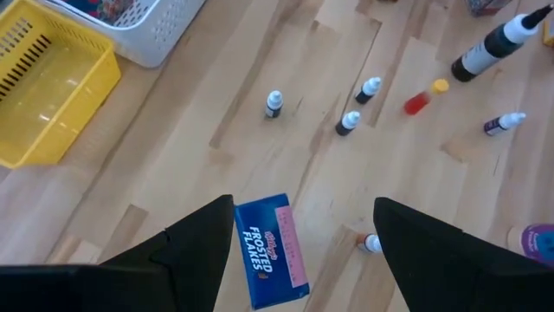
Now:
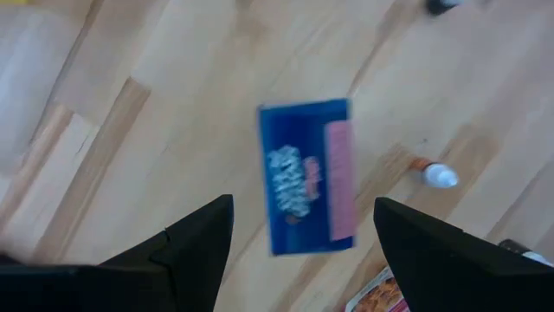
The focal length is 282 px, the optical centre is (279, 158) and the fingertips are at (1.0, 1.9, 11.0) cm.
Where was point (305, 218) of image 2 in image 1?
[271, 274]
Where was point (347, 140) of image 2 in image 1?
[291, 219]
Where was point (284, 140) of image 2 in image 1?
[250, 223]
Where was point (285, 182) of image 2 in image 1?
[254, 250]
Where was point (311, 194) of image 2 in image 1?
[272, 256]
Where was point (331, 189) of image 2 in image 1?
[285, 250]
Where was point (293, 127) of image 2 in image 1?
[254, 214]
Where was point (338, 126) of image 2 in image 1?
[283, 209]
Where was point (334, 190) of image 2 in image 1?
[287, 251]
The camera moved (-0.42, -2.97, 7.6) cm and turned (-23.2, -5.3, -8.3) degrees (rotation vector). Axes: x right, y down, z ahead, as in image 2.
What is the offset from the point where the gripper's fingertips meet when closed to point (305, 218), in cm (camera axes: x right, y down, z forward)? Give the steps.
Same point in image 1: (271, 274)
Lens distortion: small
With the camera's turn undone = (271, 274) rotated by (23.2, 5.3, 8.3) degrees = (290, 154)
Shift in y = 154 - 218 = -64 px
Pixels from centre = 154 - 158 = -4 px
Depth = (focal length · move down - pixels from centre · move ahead) / shift = (282 · (-2.97) - (-4) · 7.6) / (-64) = (-837.54 - (-30.4)) / (-64) = -807.14 / (-64) = 12.6 cm
Right of the camera = (x - centre x) · depth / focal length = (305 - 279) · 12.6 / 282 = 1.2 cm
Down from the camera = (y - centre y) · depth / focal length = (218 - 158) · 12.6 / 282 = 2.7 cm
Offset = (right, down, depth) - fingertips = (1.2, 2.7, 12.6) - (1.0, 1.9, 11.0) = (0.2, 0.8, 1.6) cm
Between the fingers? maybe
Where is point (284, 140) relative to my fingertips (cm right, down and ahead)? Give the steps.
Same point in image 1: (250, 223)
Lens distortion: small
With the camera's turn undone = (250, 223) rotated by (23.2, 5.3, 8.3) degrees = (276, 105)
Shift in y = 105 - 140 = -35 px
Pixels from centre = 105 - 158 = -53 px
Depth = (focal length · move down - pixels from centre · move ahead) / shift = (282 · (-2.97) - (-53) · 7.6) / (-35) = (-837.54 - (-402.8)) / (-35) = -434.74 / (-35) = 12.4 cm
Right of the camera = (x - centre x) · depth / focal length = (284 - 279) · 12.4 / 282 = 0.2 cm
Down from the camera = (y - centre y) · depth / focal length = (140 - 158) · 12.4 / 282 = -0.8 cm
Offset = (right, down, depth) - fingertips = (0.2, -0.8, 12.4) - (1.0, 1.9, 11.0) = (-0.8, -2.7, 1.4) cm
Between the fingers? no
